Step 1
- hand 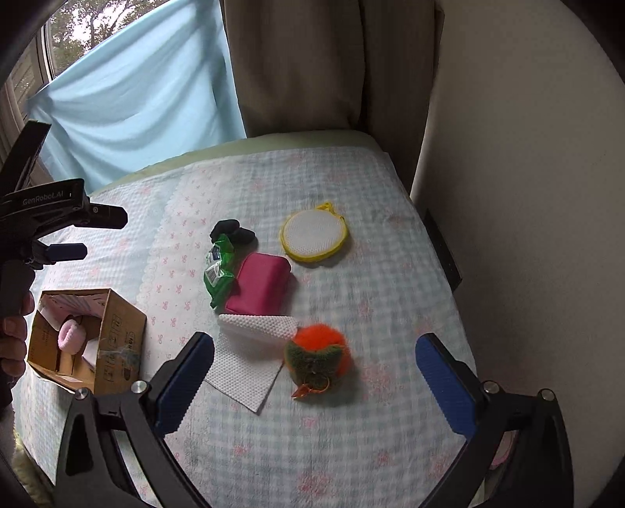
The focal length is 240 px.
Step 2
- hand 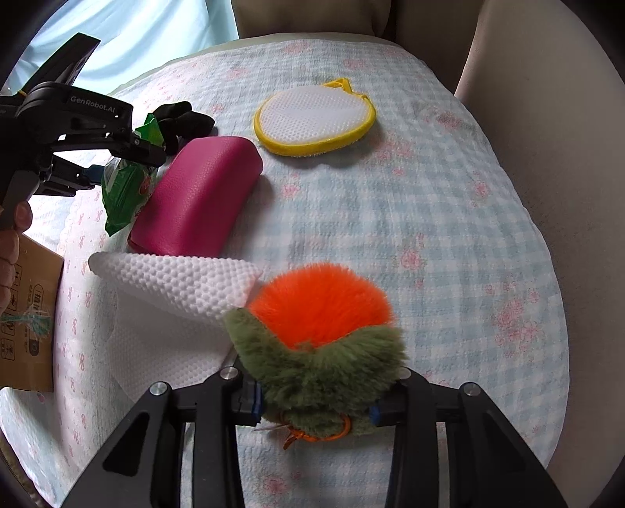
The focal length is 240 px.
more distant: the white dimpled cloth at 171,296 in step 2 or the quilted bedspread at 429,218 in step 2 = quilted bedspread
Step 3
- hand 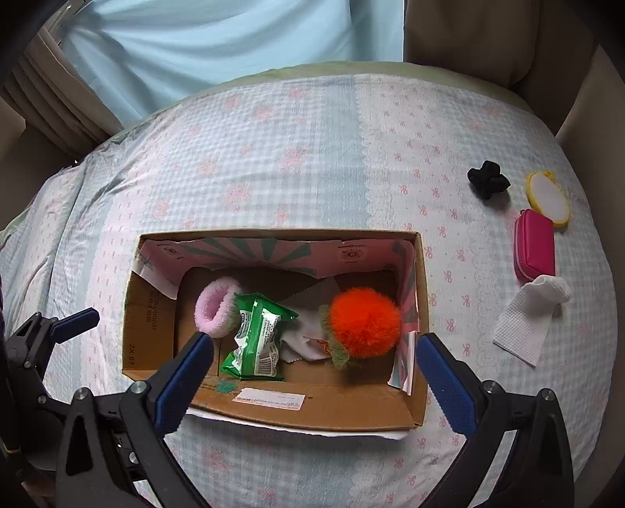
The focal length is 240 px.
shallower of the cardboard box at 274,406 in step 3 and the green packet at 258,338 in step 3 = cardboard box
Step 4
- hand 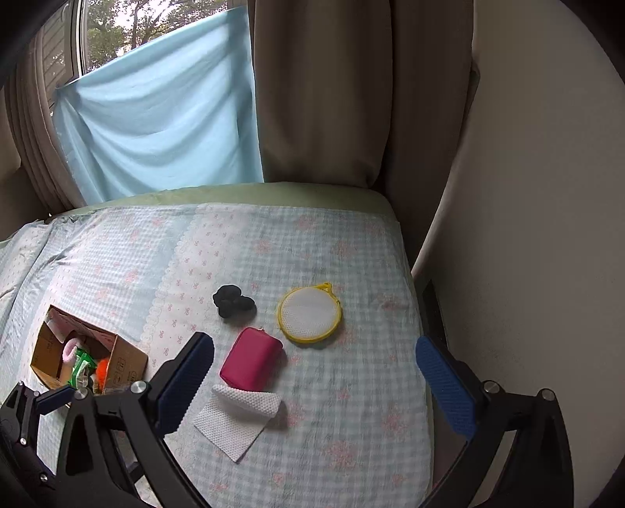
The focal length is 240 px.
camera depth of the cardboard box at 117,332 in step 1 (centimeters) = 26.1
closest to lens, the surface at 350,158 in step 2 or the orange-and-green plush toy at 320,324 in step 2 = orange-and-green plush toy at 320,324 in step 2
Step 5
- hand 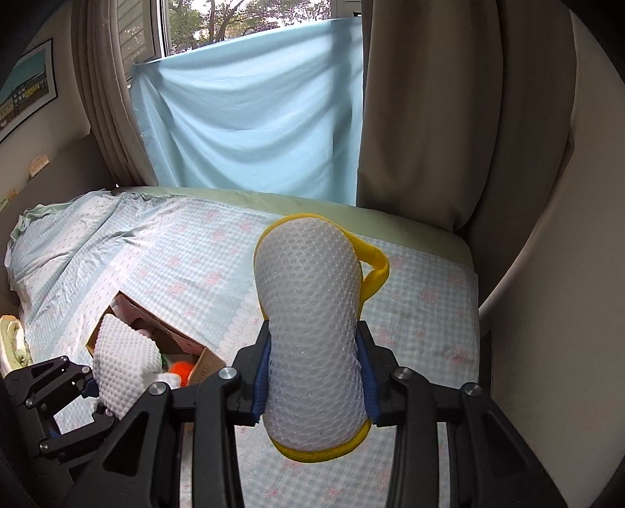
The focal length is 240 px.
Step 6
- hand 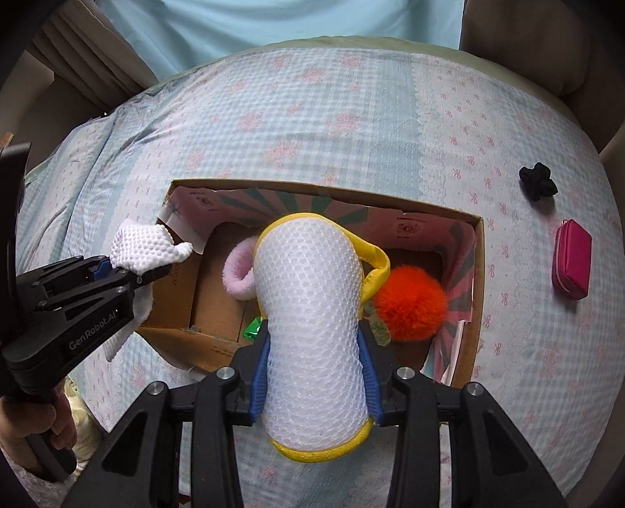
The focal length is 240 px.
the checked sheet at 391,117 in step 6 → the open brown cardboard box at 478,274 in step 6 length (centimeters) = 28.0
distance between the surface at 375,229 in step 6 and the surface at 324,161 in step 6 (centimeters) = 15.1
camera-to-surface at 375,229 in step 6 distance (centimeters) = 21.3
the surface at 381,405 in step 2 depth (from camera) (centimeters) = 6.7
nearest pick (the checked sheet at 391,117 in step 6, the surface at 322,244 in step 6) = surface at 322,244 in step 6
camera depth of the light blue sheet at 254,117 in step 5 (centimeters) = 81.6
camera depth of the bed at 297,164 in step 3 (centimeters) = 35.2
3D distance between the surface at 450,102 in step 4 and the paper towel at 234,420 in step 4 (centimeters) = 79.0
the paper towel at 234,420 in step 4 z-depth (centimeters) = 30.2
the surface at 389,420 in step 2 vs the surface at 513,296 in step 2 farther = surface at 513,296 in step 2
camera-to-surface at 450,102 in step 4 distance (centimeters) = 40.6
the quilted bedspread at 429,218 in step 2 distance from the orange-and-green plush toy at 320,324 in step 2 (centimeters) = 12.6
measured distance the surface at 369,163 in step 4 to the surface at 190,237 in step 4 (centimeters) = 51.7
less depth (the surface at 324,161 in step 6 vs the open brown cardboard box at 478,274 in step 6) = open brown cardboard box at 478,274 in step 6
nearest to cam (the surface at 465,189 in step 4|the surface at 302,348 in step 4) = surface at 302,348 in step 4
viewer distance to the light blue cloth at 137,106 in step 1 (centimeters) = 60.4
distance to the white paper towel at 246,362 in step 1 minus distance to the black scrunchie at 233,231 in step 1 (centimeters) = -8.8
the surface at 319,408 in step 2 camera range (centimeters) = 7.3
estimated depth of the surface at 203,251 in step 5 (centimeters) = 64.9
